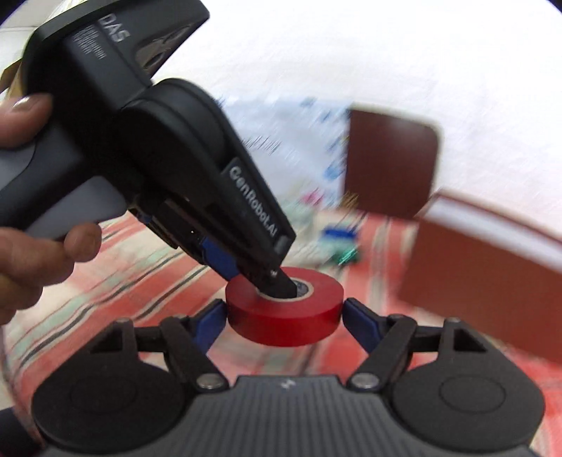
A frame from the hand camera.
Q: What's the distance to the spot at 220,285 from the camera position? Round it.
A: I'd estimate 26 cm.
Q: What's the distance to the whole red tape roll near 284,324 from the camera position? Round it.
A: I'd estimate 11 cm.
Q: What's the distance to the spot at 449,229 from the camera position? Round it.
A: I'd estimate 21 cm.
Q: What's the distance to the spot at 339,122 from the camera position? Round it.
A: I'd estimate 52 cm.
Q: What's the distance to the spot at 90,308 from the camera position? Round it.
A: I'd estimate 19 cm.
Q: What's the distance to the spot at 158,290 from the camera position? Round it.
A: I'd estimate 24 cm.
